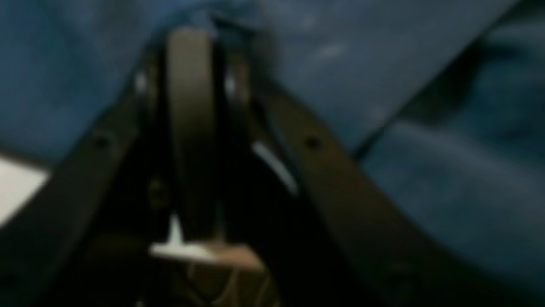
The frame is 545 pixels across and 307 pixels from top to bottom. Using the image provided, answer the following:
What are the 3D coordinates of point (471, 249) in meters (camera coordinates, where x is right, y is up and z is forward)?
(0.048, -0.023, 0.132)

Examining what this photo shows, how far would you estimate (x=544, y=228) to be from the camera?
0.134 meters

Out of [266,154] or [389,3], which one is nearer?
[266,154]

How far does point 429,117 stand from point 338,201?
0.081 meters

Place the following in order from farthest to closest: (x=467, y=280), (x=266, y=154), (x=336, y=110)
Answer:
(x=336, y=110)
(x=266, y=154)
(x=467, y=280)

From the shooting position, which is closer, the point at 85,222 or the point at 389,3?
the point at 85,222

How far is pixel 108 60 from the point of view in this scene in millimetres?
138

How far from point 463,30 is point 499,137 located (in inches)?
1.19

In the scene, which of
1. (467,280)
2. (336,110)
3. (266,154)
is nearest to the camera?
(467,280)

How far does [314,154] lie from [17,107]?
0.106m

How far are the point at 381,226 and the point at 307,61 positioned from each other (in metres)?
0.080

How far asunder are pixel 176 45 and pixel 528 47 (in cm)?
9.9

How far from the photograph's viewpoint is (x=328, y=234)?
0.067 m

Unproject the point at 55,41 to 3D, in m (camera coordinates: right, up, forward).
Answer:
(-0.067, 0.034, 0.145)

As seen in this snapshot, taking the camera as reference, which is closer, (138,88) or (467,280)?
(467,280)

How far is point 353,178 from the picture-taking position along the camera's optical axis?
0.252 ft

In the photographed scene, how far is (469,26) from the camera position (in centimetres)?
14.2

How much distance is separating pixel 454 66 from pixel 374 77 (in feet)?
0.078

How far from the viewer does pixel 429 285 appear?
60 millimetres

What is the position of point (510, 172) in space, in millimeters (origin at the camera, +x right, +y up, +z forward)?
(61, -4, 139)

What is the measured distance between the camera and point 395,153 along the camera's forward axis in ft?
0.446

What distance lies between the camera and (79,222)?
64mm

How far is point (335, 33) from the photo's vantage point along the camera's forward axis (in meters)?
0.142
